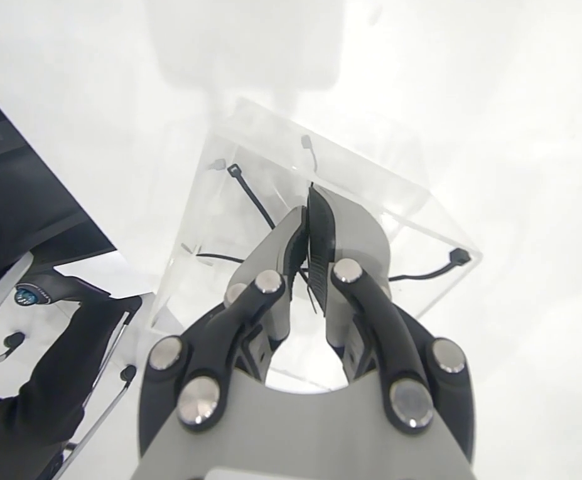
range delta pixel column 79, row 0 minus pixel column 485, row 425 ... -13.7 centimeters.
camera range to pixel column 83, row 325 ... 85.0 centimeters.
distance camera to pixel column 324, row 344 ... 18.6 centimeters.
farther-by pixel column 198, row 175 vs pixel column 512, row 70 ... 3.7 centimeters.
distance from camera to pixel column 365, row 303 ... 7.9 centimeters.
